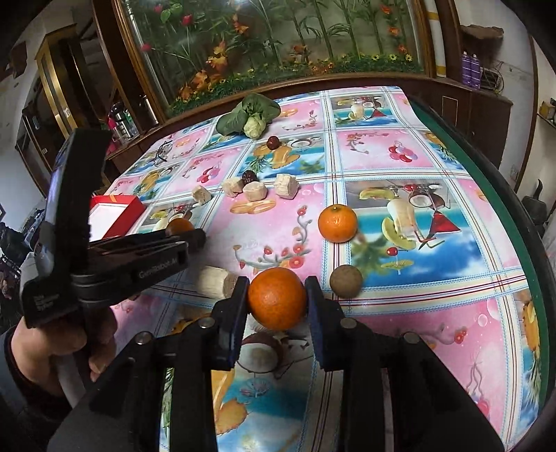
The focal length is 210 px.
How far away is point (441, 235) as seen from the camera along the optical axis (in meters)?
0.139

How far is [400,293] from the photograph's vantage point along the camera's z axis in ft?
0.398

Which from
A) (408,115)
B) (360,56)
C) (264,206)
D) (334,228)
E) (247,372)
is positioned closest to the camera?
(247,372)

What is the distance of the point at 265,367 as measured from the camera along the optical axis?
11.3 centimetres

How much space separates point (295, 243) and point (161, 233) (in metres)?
0.127

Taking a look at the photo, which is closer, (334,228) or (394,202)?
(334,228)

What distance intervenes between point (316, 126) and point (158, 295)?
352 mm

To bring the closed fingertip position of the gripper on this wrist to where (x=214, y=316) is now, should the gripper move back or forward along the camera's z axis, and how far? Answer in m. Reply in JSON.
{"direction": "back", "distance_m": 0.051}

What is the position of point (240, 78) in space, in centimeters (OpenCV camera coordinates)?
(-20.5, -89.5, 103.1)

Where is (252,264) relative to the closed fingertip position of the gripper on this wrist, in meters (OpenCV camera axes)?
(-0.020, -0.008, 0.045)

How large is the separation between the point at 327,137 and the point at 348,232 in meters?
0.212

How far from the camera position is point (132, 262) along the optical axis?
93 mm

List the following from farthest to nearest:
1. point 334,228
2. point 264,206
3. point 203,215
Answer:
point 203,215, point 264,206, point 334,228

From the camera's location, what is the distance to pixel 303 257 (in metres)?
0.165

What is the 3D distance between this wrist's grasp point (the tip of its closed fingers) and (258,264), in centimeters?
4.6

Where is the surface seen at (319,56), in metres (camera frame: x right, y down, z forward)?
(0.240, -0.942, 0.863)

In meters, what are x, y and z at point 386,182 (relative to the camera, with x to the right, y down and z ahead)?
(0.116, -0.049, 0.200)

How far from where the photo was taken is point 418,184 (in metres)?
0.184

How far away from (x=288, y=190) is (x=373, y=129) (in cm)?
21.1

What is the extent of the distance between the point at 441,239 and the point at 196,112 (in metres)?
1.376

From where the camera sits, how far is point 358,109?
350mm

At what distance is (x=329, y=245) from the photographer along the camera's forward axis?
167 mm

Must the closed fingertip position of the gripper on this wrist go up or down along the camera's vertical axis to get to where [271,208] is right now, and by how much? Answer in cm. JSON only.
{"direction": "up", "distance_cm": 5.8}

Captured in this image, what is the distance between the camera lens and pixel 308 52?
863 mm

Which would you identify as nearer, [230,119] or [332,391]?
[332,391]

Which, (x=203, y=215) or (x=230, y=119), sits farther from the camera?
(x=230, y=119)

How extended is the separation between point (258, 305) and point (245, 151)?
301 millimetres
